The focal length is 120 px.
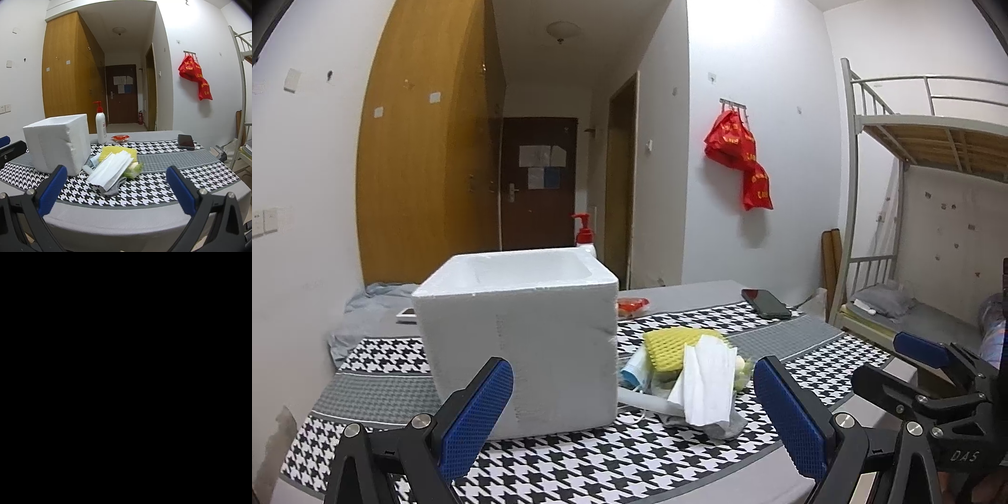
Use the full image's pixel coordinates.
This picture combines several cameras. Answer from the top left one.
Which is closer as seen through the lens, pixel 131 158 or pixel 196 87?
pixel 131 158

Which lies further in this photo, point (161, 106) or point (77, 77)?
point (161, 106)

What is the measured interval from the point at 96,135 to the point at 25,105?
1.206 m

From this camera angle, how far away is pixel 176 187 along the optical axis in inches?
3.33

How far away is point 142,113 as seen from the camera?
3982 mm

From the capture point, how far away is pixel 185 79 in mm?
1304

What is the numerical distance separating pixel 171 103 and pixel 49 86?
1746 mm

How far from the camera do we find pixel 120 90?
3906 mm

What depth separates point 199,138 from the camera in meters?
1.492

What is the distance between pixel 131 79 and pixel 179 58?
271.0 cm

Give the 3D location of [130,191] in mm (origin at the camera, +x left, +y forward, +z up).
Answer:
(-12, 256, -156)

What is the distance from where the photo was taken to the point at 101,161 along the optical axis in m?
0.331

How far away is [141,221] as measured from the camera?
16.7 cm

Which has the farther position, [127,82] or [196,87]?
[127,82]

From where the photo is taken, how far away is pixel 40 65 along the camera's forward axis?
128.1 cm

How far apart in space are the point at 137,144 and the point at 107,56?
402.4 centimetres

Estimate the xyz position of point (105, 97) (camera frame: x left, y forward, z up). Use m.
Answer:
(0.659, 3.857, 0.940)
